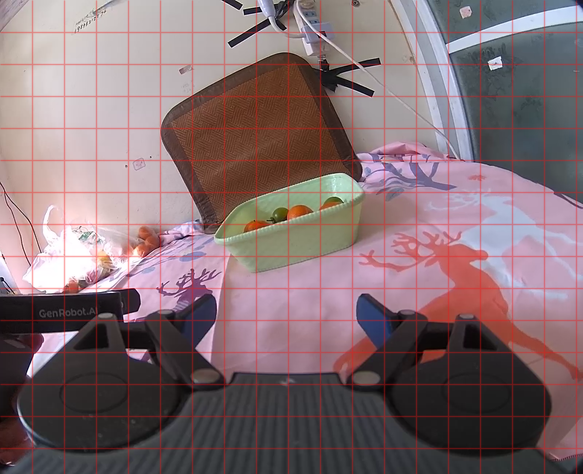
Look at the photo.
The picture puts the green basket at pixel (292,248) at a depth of 274mm.
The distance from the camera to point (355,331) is 175mm.
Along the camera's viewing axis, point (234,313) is 238mm out.
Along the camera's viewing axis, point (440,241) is 226mm out.
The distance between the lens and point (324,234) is 265mm.
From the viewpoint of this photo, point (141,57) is 493mm away.
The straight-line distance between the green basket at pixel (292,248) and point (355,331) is 119mm.
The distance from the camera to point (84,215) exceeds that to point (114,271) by 99mm.
